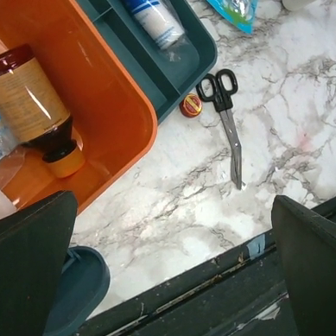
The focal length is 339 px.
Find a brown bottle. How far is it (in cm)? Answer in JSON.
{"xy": [27, 105], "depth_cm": 23.4}
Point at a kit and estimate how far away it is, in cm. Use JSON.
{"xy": [36, 28], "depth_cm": 22.3}
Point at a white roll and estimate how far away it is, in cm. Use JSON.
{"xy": [146, 3], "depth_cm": 32.6}
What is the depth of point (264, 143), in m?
0.447
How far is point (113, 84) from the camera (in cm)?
21.4
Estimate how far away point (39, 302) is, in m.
0.114
